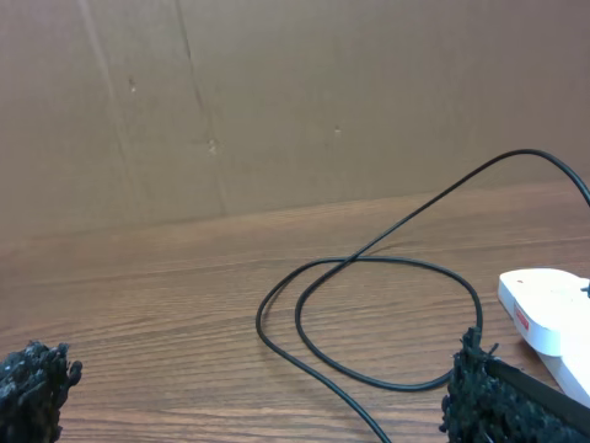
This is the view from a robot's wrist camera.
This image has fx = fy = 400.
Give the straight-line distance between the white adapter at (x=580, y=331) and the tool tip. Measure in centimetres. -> 27.5 centimeters
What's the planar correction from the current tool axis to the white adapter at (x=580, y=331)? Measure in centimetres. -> 21.2 centimeters to the right, 10.6 centimeters down
